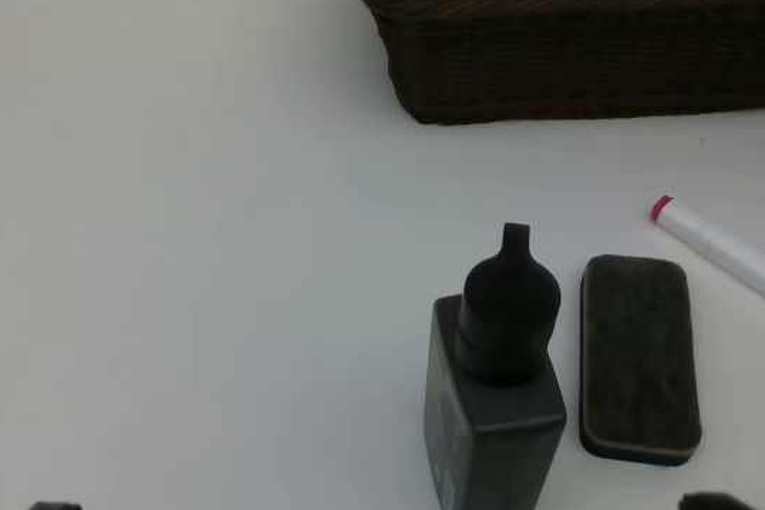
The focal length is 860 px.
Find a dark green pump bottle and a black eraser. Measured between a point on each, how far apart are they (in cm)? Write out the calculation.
Dark green pump bottle: pixel (496, 397), depth ≈ 30.0 cm
Black eraser: pixel (639, 357), depth ≈ 40.8 cm
Gap across the image ≈ 8.5 cm
Depth gap = 40.8 - 30.0 = 10.8 cm
Straight-line distance = sqrt(gap across the image^2 + depth gap^2) = sqrt(8.5^2 + 10.8^2) = 13.7 cm
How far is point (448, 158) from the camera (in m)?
0.519
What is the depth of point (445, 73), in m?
0.494
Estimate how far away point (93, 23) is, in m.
0.605
